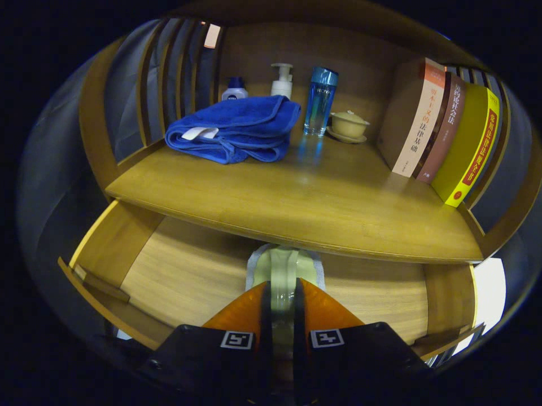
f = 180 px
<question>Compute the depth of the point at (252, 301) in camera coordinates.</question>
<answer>Roughly 10.2 cm</answer>
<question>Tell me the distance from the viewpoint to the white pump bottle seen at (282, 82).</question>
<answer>Roughly 31.9 cm</answer>
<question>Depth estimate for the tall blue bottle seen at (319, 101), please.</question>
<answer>Roughly 31.8 cm</answer>
